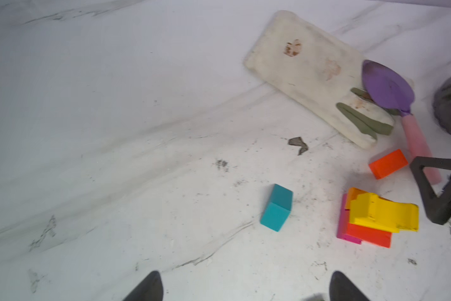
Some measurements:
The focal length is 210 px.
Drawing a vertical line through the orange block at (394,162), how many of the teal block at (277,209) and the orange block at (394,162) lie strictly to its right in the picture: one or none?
none
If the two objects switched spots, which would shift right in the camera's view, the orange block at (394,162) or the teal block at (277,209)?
the teal block
